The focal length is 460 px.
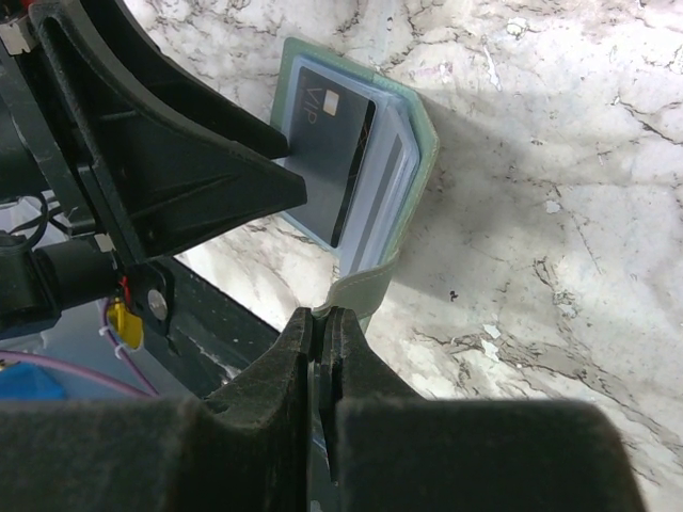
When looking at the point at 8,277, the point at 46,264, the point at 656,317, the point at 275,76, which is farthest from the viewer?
the point at 46,264

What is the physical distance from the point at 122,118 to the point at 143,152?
15 millimetres

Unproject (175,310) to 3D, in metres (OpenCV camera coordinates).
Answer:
(-0.151, 0.050, 0.421)

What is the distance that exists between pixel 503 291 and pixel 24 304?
36.9cm

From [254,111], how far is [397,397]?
251mm

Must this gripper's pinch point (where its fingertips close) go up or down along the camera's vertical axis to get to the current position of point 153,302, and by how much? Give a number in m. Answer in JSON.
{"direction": "down", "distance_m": 0.024}

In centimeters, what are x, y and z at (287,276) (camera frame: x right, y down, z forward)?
(-3.6, 1.4, 31.2)

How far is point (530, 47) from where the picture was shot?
0.182 metres

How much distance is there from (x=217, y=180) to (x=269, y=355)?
12.0cm

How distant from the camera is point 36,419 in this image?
33 mm

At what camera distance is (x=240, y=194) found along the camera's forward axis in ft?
0.685

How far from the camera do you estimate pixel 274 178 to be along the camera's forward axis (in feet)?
0.695

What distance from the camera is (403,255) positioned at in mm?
247

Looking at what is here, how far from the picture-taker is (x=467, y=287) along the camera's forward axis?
22.8cm

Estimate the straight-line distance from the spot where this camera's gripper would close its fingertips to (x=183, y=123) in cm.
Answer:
9.7

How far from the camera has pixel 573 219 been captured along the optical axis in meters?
0.188

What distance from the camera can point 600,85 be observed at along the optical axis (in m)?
0.170

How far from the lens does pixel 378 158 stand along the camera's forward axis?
0.225m

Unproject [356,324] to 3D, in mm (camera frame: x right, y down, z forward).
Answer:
(4, 18, 123)

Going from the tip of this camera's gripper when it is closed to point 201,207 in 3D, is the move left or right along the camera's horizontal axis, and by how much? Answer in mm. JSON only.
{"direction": "left", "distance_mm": 57}

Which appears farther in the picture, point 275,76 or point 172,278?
point 172,278

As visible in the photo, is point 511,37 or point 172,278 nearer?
point 511,37

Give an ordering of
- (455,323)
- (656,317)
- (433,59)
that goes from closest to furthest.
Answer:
(656,317)
(433,59)
(455,323)

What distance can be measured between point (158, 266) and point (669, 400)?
0.382 metres

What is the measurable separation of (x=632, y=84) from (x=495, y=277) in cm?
9.5

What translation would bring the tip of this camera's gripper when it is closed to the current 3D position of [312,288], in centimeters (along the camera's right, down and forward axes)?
(-1.4, 0.2, 15.1)

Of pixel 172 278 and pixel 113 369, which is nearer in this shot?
pixel 172 278
